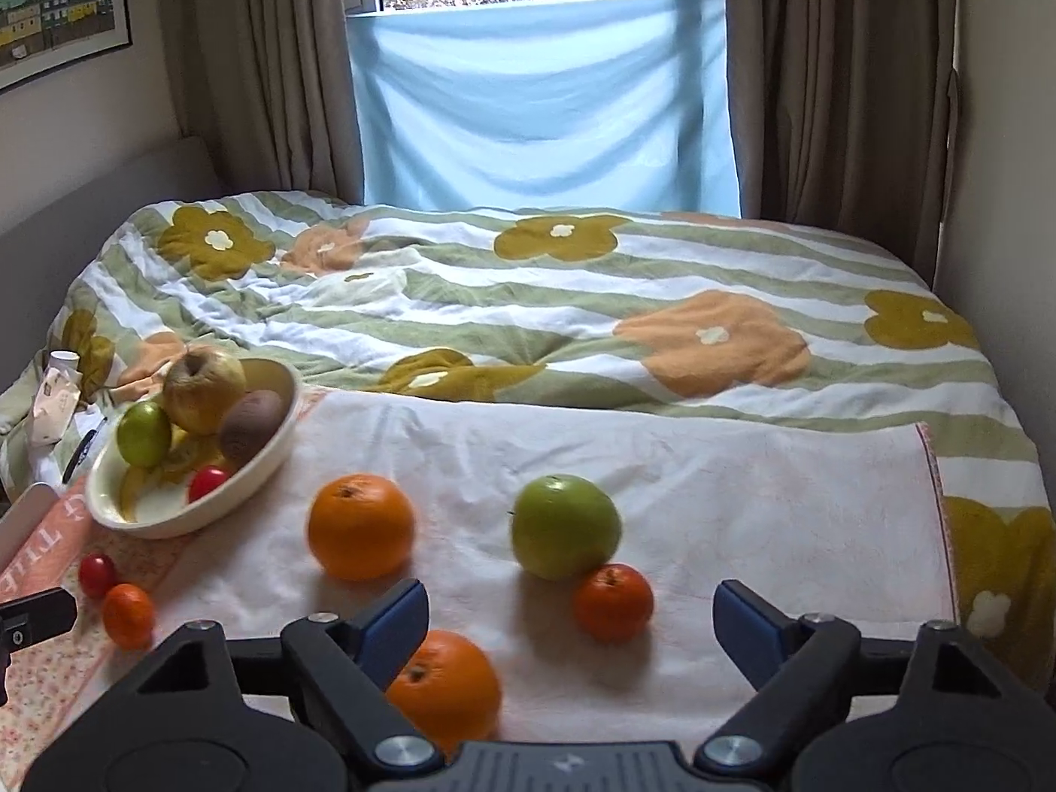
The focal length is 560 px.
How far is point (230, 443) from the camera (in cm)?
33.9
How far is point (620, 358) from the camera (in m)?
0.75
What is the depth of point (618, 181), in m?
1.44
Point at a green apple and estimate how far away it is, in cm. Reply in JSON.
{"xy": [565, 526], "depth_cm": 25.7}
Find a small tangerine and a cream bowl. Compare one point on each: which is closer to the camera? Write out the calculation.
Small tangerine: pixel (613, 603), depth ≈ 24.3 cm
Cream bowl: pixel (271, 453), depth ≈ 32.9 cm
Compare the depths: 24.3 < 32.9
Answer: small tangerine
